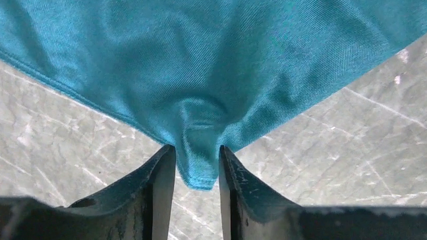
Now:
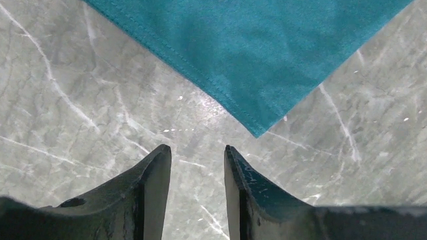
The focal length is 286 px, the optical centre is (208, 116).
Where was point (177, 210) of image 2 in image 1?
hidden
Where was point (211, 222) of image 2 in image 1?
hidden
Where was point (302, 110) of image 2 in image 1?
out of view
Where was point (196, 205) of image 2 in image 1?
hidden
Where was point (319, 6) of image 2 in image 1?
out of view
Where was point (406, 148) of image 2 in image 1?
out of view
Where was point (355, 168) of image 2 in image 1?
out of view
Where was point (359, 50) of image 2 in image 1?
out of view
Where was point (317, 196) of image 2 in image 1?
out of view
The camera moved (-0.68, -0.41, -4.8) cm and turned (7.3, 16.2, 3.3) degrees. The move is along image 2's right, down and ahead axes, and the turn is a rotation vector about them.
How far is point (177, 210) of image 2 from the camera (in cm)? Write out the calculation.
In image 1: hidden, so can't triangulate
Estimated depth ≈ 23.6 cm
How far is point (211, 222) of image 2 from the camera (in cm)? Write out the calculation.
In image 1: hidden, so can't triangulate
Estimated depth ≈ 24.9 cm
